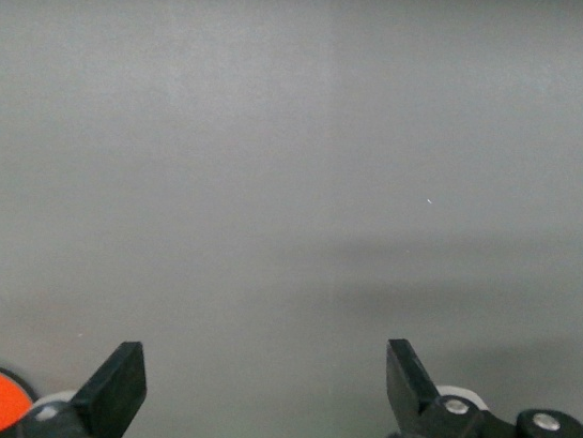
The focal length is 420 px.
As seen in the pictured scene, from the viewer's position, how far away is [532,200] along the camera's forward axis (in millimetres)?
581

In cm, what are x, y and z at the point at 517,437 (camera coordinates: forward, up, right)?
(10.0, -5.3, 5.4)

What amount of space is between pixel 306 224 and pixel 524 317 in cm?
35.5

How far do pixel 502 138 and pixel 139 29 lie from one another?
1.668 ft

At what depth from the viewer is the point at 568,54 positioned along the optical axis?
540 millimetres

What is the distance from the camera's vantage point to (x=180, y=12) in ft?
1.741

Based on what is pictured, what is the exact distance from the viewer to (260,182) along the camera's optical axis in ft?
1.887

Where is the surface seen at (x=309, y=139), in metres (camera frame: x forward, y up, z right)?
(0.563, 0.108, 0.025)

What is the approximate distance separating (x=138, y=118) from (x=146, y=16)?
131 millimetres

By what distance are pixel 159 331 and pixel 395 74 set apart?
0.496 metres

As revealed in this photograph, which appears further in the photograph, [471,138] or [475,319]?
[475,319]

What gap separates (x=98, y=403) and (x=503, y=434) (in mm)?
108

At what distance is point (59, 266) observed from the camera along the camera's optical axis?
0.599 metres

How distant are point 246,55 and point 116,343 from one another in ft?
1.502

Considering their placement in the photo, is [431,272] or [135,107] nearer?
[135,107]

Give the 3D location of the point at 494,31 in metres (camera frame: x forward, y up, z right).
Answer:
(0.535, 0.246, 0.267)

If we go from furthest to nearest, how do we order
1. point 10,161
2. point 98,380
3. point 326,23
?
point 10,161 → point 326,23 → point 98,380

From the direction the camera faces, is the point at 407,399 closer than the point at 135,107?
Yes

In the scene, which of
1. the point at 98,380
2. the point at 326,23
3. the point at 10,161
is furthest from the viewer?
the point at 10,161

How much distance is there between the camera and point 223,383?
2.088ft

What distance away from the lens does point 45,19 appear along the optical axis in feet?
1.749

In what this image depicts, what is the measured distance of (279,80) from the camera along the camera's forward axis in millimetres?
548

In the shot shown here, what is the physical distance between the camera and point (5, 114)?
21.93 inches
